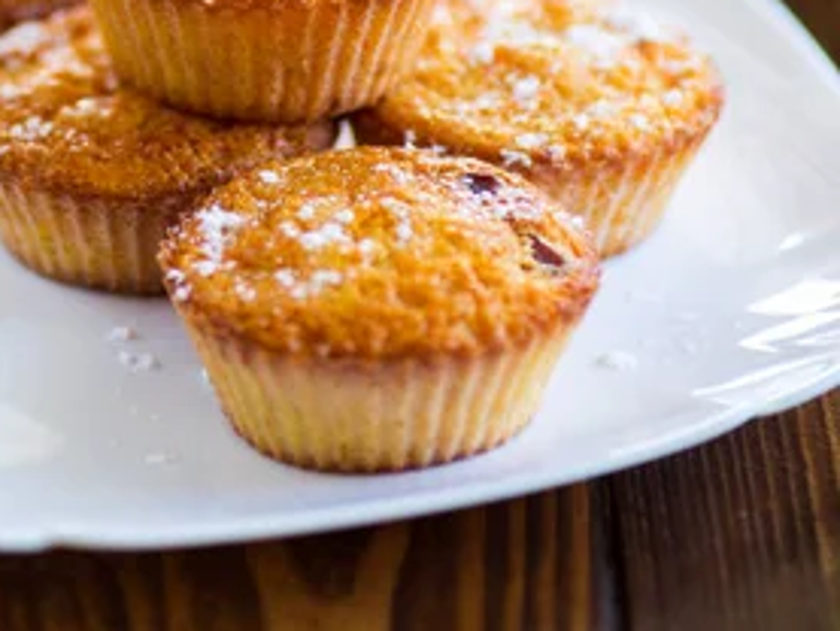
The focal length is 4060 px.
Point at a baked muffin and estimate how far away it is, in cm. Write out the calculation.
Location: (380, 304)
Edges: (177, 307), (589, 298)
Span in pixels = √((589 − 177)² + (307 − 298)²) = 412 px
Real span ≈ 6.1 cm
Depth = focal length × real span / span in pixels = 4060 × 6.1 / 412 = 60.1 cm
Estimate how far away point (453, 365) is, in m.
0.593
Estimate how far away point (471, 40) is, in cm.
68.7
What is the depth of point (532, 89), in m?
0.670
